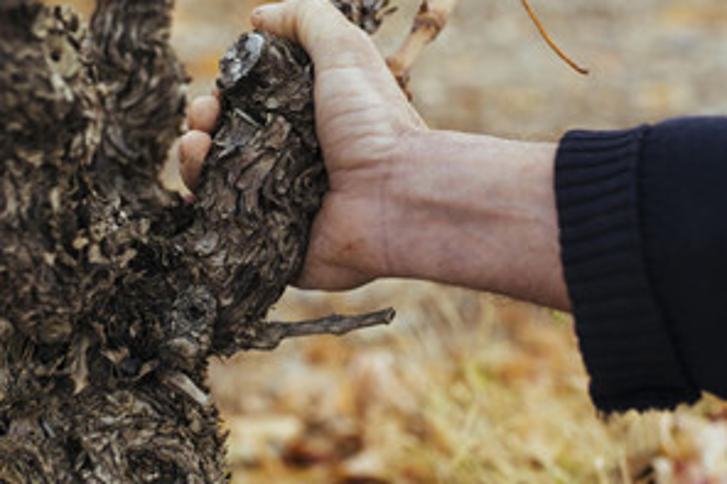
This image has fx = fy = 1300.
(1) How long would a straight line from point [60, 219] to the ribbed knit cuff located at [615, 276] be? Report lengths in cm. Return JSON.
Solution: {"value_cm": 22.5}
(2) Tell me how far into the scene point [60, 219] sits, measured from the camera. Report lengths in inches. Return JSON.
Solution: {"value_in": 20.7}
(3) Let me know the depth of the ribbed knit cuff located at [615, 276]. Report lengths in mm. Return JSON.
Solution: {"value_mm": 520}
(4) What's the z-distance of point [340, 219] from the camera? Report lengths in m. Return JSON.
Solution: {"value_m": 0.612}
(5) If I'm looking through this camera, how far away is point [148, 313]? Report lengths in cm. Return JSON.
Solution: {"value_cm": 59.1}
